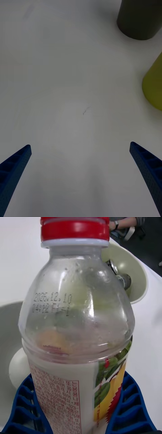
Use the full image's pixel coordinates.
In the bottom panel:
The distance from the camera to the spot at 147,227 comes out to 2.512 m.
The spot at 12,318 and the spot at 150,297 sit about 0.643 m from each other.
The spot at 12,318 lies at roughly 0.284 m from the camera.
